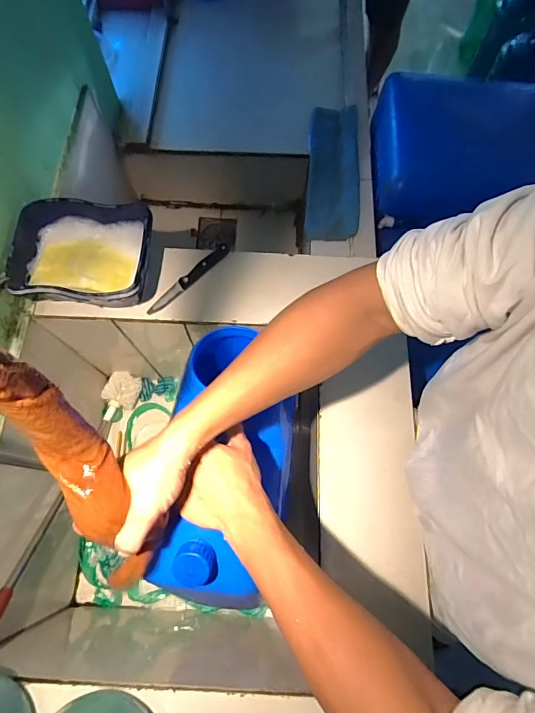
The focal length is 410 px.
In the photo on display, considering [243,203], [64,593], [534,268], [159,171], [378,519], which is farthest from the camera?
[243,203]

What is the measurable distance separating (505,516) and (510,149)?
92.9 cm

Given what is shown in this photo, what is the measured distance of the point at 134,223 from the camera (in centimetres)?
66.2

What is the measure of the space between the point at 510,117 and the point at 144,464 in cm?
106.2

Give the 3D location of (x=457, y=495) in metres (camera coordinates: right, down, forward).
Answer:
(0.174, 0.128, 0.380)

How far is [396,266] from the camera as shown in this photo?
33.8 cm

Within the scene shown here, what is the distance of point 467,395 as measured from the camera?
1.315ft

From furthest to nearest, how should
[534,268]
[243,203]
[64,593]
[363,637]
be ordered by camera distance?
[243,203]
[64,593]
[363,637]
[534,268]

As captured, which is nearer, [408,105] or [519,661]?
[519,661]

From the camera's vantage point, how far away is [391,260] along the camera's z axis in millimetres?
346

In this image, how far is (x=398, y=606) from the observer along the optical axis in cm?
54.7

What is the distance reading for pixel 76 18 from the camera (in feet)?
2.703

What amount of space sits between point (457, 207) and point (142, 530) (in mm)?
954

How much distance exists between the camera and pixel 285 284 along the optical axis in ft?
2.235

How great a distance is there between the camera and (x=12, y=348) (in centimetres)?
64.8

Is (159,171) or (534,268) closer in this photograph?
(534,268)

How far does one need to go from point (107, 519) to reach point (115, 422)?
67.1 cm

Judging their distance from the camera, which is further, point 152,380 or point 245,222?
point 245,222

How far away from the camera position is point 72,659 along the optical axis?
727mm

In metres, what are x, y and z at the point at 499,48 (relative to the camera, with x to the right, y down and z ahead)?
(1.064, -1.412, 1.894)

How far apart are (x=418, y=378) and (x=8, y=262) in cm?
64.3

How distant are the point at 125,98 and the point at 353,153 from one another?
1.973ft

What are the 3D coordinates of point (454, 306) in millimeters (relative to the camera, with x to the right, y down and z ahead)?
(140, -37, 311)
